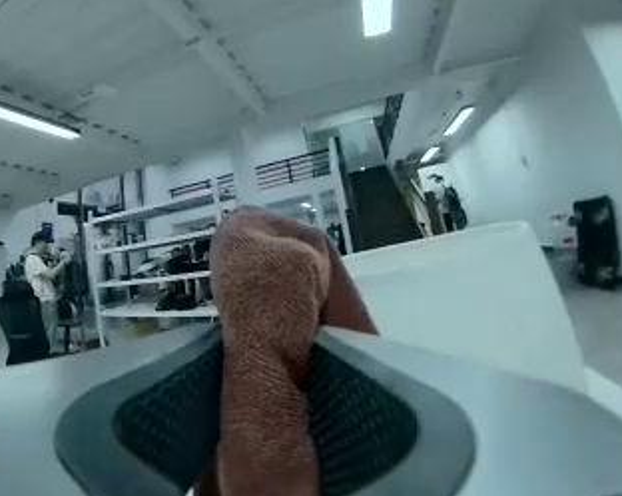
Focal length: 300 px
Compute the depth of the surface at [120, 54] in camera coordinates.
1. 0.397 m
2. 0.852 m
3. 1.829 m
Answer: 3. 1.829 m
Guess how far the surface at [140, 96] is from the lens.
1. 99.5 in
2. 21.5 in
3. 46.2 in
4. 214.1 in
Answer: 1. 99.5 in
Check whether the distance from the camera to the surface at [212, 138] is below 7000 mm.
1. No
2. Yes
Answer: 2. Yes
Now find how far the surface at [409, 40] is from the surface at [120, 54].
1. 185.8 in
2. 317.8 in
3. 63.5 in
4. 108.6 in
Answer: 4. 108.6 in
